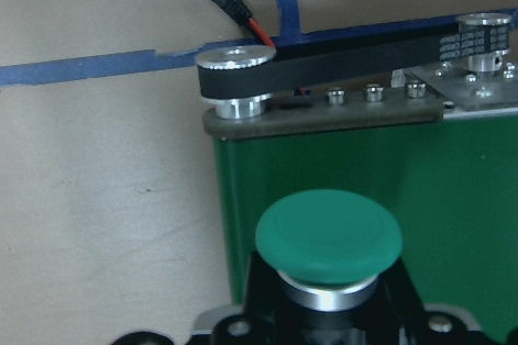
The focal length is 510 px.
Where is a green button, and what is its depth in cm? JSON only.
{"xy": [320, 235], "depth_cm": 14.2}
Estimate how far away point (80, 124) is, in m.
0.240
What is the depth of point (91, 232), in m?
0.257
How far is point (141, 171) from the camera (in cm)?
25.0
